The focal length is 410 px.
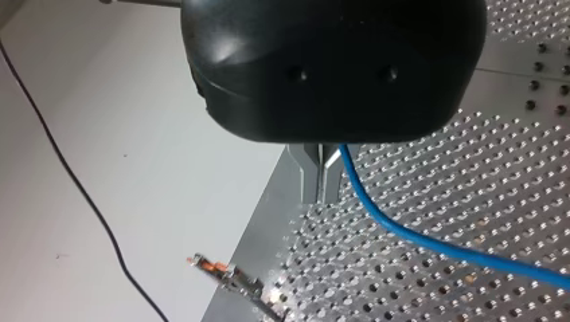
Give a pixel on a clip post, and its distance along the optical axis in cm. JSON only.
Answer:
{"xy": [231, 281], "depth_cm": 26.9}

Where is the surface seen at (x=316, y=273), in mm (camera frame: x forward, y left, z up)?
(415, -27, -101)

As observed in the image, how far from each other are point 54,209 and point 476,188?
1406 mm

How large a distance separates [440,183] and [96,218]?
1.214 m

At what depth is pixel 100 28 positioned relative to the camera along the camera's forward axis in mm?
1884

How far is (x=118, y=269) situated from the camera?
48.15 inches

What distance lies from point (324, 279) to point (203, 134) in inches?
42.61

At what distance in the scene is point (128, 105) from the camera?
5.165 ft

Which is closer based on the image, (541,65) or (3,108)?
(541,65)

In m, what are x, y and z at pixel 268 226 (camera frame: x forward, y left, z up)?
(0.454, 0.024, -0.058)

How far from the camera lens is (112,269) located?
48.39 inches

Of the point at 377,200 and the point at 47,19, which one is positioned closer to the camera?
the point at 377,200

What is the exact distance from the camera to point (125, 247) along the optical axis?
1252 millimetres

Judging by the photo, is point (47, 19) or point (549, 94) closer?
point (549, 94)

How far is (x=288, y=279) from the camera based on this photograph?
1.372ft

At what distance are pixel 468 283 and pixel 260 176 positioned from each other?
92.8cm

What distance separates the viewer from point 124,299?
116.6 cm

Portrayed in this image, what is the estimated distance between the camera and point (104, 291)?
1.197 metres

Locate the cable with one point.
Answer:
[405, 232]
